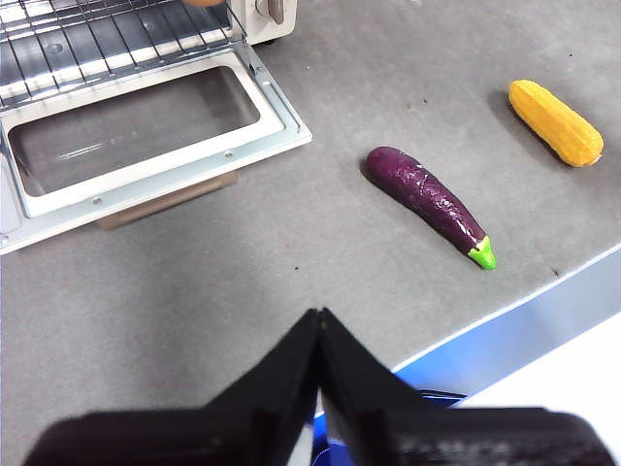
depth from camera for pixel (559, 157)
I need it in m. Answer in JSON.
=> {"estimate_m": 0.523}
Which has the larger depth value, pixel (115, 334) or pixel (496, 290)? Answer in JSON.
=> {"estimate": "pixel (496, 290)"}
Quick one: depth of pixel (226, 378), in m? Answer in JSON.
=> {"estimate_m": 0.375}
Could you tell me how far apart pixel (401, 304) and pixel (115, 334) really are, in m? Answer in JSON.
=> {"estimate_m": 0.257}
